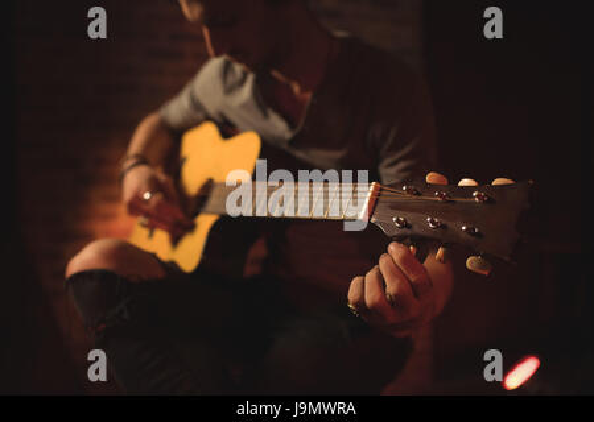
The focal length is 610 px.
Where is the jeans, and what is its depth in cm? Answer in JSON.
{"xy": [230, 336], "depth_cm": 132.0}
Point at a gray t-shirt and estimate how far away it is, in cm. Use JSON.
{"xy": [326, 139], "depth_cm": 137.6}
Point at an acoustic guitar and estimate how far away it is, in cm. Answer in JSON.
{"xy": [328, 201], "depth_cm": 109.4}
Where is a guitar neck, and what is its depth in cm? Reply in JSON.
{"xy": [293, 201], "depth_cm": 116.4}
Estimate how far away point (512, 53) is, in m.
1.844
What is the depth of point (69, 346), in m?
1.869
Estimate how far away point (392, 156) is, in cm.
132.6
